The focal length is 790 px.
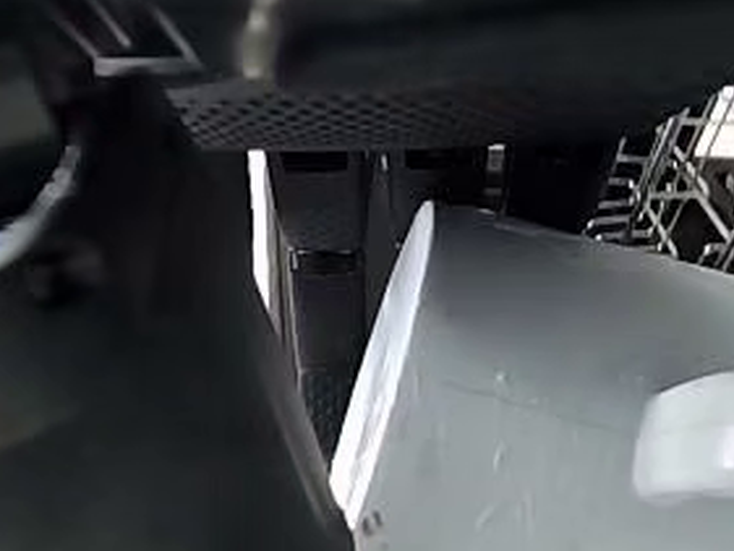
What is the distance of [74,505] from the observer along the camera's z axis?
5.2 centimetres

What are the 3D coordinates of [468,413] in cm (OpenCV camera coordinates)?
(1.0, 1.5, 8.0)

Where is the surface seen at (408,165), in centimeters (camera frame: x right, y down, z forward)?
(0.6, -1.5, 11.4)

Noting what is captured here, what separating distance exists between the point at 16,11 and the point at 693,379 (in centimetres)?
6.4

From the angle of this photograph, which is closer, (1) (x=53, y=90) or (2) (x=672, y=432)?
(1) (x=53, y=90)

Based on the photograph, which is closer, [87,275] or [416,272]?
[87,275]

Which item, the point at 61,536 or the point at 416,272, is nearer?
the point at 61,536

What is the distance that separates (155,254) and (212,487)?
1.7cm

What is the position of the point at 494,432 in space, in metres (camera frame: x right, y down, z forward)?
(0.013, 0.016, 0.080)

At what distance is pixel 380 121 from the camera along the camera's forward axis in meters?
0.082

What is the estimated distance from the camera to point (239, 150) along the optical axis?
79mm

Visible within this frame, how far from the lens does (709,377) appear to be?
0.242 feet

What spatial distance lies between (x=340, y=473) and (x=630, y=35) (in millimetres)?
53

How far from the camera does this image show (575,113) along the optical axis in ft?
0.256

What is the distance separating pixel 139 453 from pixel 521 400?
4.1cm

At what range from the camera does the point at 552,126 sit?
82 millimetres

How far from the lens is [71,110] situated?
0.168 ft

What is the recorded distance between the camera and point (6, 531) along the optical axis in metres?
0.051

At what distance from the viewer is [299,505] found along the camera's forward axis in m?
0.062
